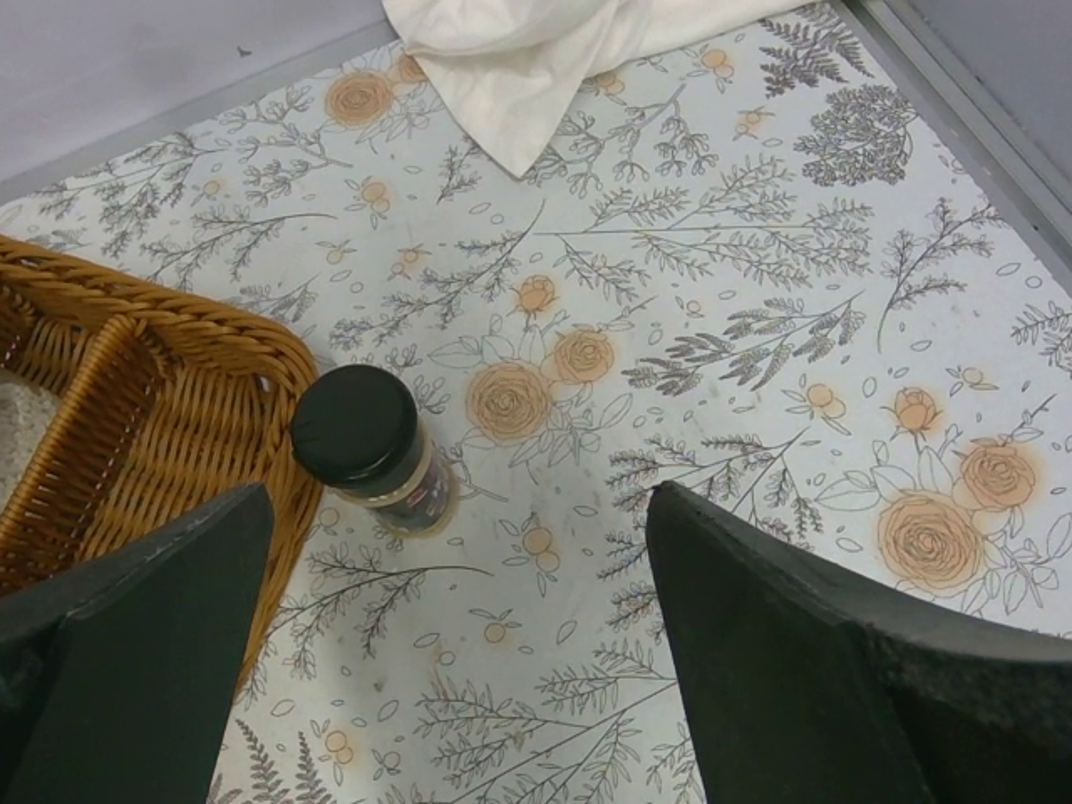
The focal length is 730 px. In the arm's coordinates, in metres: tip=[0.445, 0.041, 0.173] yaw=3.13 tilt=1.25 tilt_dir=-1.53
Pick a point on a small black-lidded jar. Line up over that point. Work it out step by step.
Small black-lidded jar: pixel (365, 448)
Where the gripper would land: (519, 595)
Offset right in the image ~ -0.038 m
Offset up in the image ~ 0.034 m
Image right, in the arm's axes = (cos(yaw), sin(yaw)) = (cos(3.13), sin(3.13)) = (-1.000, 0.012)
Image up, in the arm's axes = (-sin(yaw), cos(yaw)) = (-0.012, -1.000)
Move = offset right * image right + offset up * image up = -0.038 * (-1.000, 0.012) + 0.034 * (-0.012, -1.000) = (0.038, -0.034) m
Target = tip + move = (0.445, 0.041) + (0.038, -0.034) = (0.483, 0.007) m
Distance to move = sqrt(0.038**2 + (-0.034)**2) = 0.051 m
Lined up before the move (within 0.02 m)? 0.051 >= 0.02, so no
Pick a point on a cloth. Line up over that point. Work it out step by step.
Cloth: pixel (508, 54)
Where the gripper would land: (519, 595)
Offset right in the image ~ 0.004 m
Offset up in the image ~ 0.275 m
Image right, in the arm's axes = (cos(yaw), sin(yaw)) = (cos(3.13), sin(3.13)) = (-1.000, 0.012)
Image up, in the arm's axes = (-sin(yaw), cos(yaw)) = (-0.012, -1.000)
Move = offset right * image right + offset up * image up = 0.004 * (-1.000, 0.012) + 0.275 * (-0.012, -1.000) = (-0.007, -0.275) m
Target = tip + move = (0.445, 0.041) + (-0.007, -0.275) = (0.438, -0.234) m
Distance to move = sqrt((-0.007)**2 + (-0.275)**2) = 0.275 m
Lined up before the move (within 0.02 m)? 0.275 >= 0.02, so no
